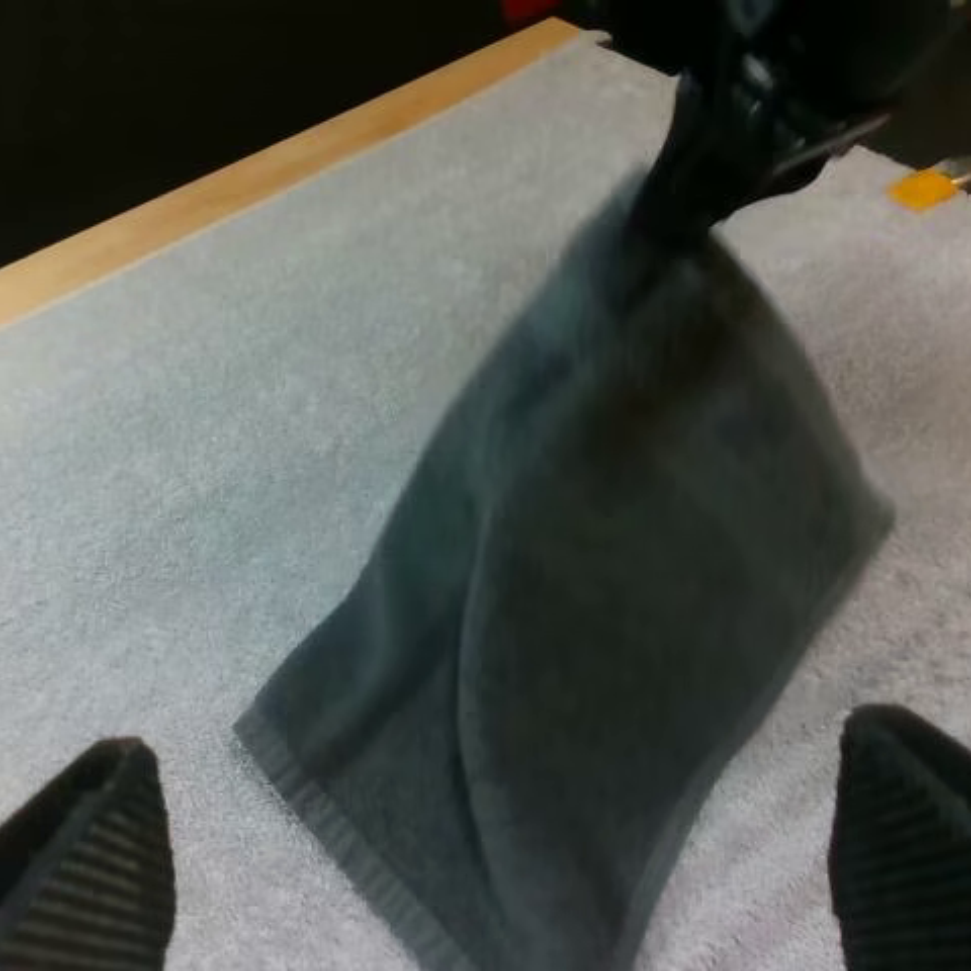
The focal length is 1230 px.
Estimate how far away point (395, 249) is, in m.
0.698
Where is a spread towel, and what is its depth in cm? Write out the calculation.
Location: (620, 569)
Opposite edges: (405, 488), (758, 724)
Size in the image = √((758 − 405)² + (724 − 488)²) = 425 px
Actual size ≈ 18.4 cm
Depth = focal length × actual size / size in the image = 1230 × 18.4 / 425 = 53.3 cm
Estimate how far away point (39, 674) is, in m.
0.511
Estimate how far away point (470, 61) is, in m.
0.851
